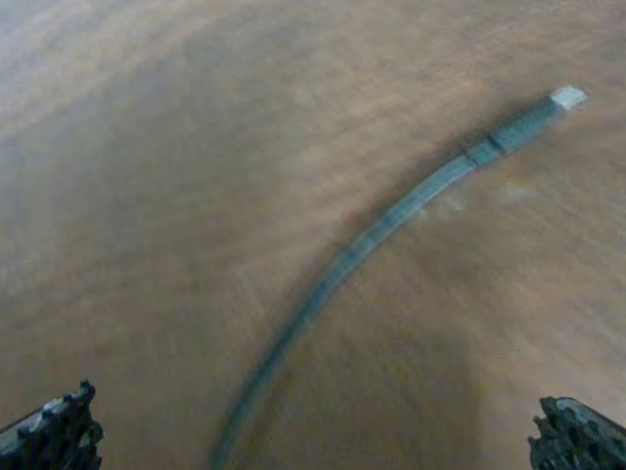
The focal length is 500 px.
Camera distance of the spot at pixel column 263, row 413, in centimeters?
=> 14.9
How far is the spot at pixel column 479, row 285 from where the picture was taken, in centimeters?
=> 13.5
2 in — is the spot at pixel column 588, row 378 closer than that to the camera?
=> no
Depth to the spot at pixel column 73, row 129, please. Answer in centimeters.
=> 22.1
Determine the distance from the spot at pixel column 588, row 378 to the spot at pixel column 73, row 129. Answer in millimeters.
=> 215
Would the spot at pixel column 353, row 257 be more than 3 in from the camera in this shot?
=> yes
